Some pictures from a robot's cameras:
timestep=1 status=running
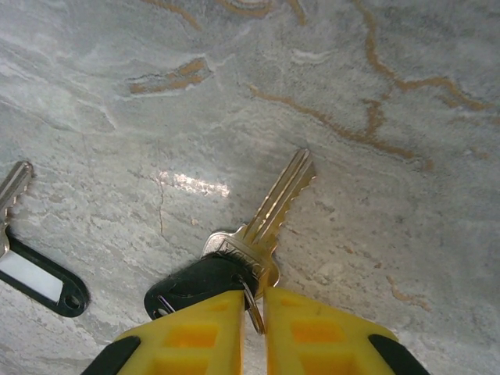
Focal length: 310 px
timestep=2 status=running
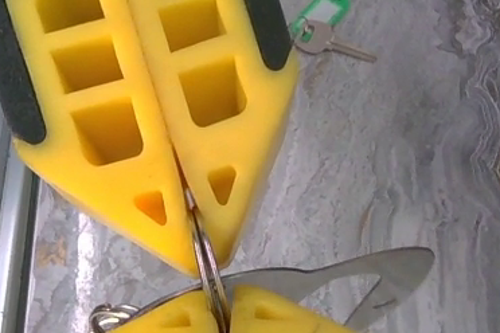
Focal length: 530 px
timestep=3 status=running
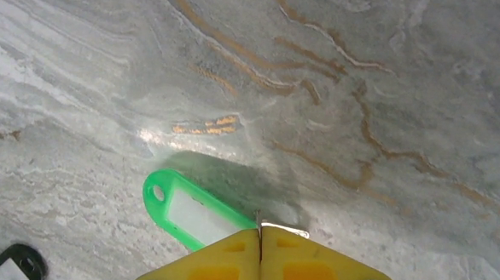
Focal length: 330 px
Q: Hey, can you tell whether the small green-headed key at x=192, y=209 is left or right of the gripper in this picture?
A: left
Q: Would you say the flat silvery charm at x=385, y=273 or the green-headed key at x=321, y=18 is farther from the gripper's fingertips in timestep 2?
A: green-headed key
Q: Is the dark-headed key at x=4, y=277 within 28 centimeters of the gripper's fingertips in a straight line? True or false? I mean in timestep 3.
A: True
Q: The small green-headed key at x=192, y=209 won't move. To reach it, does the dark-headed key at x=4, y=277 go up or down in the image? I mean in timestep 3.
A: up
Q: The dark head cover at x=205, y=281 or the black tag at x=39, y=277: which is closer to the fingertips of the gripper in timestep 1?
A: dark head cover
